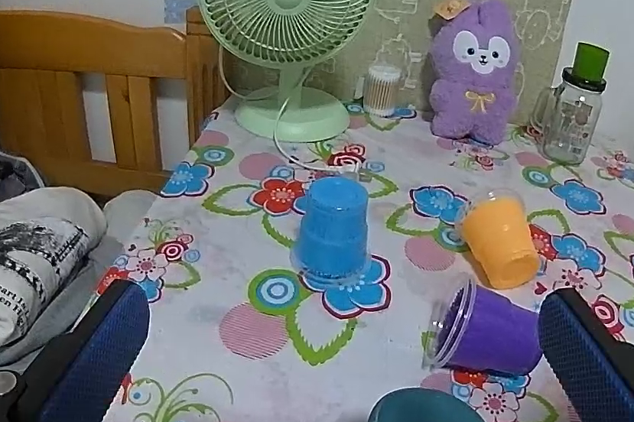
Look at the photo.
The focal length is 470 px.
If you're looking at the blue cup located at column 333, row 231 in the image and want to look at the orange cup located at column 495, row 228 next, which way do you shift your gaze, left or right?
Answer: right
Compared with the blue cup located at column 333, row 231, which side edge of the frame is the purple cup located at column 482, row 331 closer to, right or left?
Answer: right
